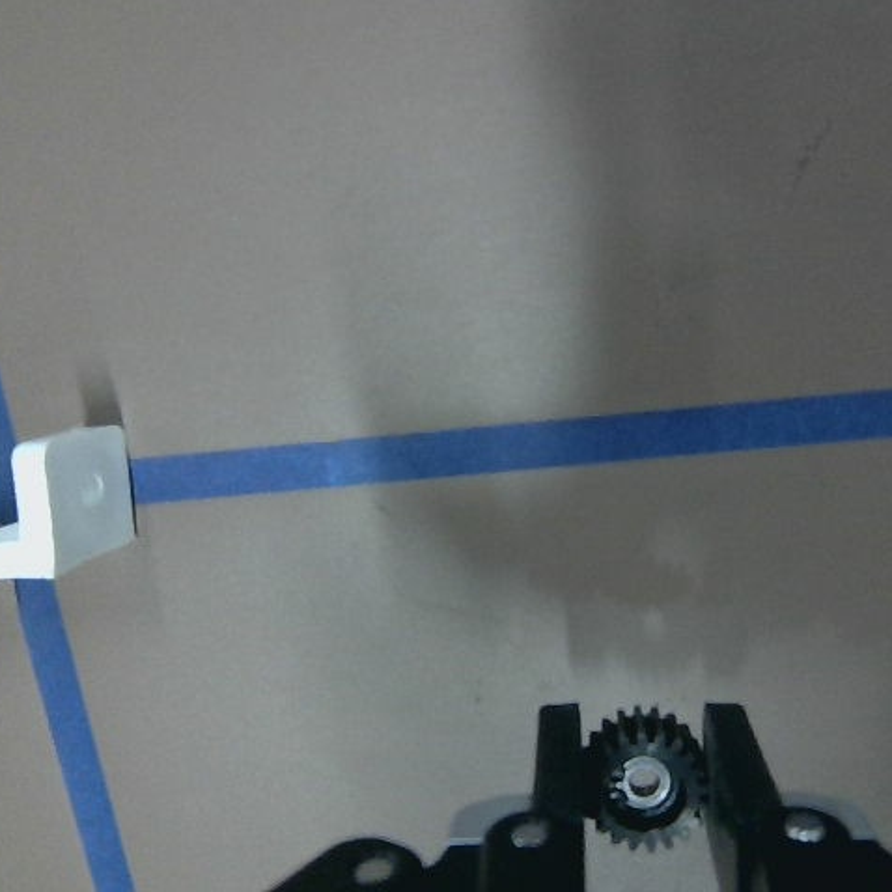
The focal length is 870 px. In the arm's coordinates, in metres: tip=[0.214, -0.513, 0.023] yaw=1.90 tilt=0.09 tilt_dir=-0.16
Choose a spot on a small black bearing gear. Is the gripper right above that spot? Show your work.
Small black bearing gear: pixel (646, 756)
Spot straight below the gripper: (641, 757)
Gap right in the image ≈ 0.001 m
Gap up in the image ≈ 0.003 m
Image right, in the arm's axes = (cos(yaw), sin(yaw)) = (cos(1.90), sin(1.90)) = (-0.323, 0.946)
Image up, in the arm's axes = (-sin(yaw), cos(yaw)) = (-0.946, -0.323)
Move = gap right * image right + gap up * image up = 0.001 * (-0.323, 0.946) + 0.003 * (-0.946, -0.323) = (-0.003, 0.000) m
Target = tip + move = (0.214, -0.513) + (-0.003, 0.000) = (0.211, -0.513) m
Length of the move = sqrt((-0.003)^2 + 0.000^2) = 0.003 m
Lined up (within 0.02 m)? 0.003 < 0.02, so yes
